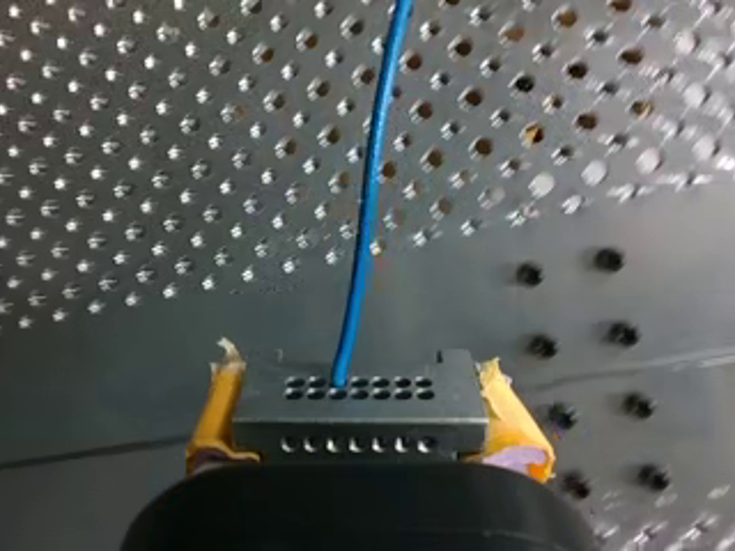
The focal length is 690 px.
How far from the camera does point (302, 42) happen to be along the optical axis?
0.290 meters

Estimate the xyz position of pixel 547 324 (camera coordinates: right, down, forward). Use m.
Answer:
(0.073, 0.020, 0.282)

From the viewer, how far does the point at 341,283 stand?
0.978ft

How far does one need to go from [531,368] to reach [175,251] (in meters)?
0.165

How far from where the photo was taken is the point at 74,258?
324 mm

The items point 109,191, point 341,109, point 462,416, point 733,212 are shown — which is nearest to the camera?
point 462,416

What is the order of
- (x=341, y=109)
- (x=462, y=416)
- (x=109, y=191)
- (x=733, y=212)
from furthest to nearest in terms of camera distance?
(x=109, y=191), (x=341, y=109), (x=733, y=212), (x=462, y=416)

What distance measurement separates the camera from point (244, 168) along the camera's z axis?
30.1cm

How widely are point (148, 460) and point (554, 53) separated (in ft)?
0.835

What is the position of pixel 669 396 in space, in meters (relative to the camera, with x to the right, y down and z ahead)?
(0.118, 0.047, 0.275)

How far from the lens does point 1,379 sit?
0.340m

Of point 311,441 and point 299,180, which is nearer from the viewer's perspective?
point 311,441

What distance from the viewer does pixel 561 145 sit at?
27.4cm

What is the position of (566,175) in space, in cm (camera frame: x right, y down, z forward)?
(7.7, -3.9, 27.4)

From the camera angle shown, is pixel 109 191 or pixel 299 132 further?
pixel 109 191

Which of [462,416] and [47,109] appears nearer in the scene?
[462,416]

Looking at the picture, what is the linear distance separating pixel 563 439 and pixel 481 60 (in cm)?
15.6

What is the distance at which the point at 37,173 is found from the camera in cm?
32.3

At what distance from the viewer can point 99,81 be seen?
31.0 centimetres

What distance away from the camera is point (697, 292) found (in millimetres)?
269

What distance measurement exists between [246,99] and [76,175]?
90mm

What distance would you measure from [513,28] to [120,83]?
0.170 metres

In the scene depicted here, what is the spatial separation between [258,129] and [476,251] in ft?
0.353
